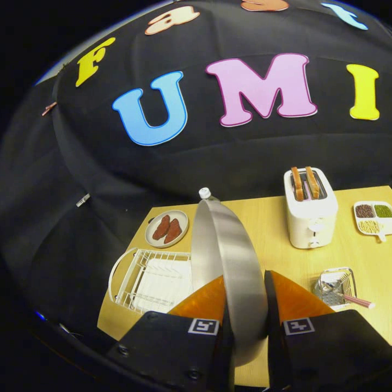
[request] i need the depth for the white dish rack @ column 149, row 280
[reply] 51.9 centimeters.
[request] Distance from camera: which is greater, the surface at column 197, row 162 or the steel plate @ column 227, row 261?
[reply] The surface at column 197, row 162.
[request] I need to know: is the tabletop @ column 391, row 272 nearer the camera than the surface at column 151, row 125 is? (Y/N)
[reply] Y.
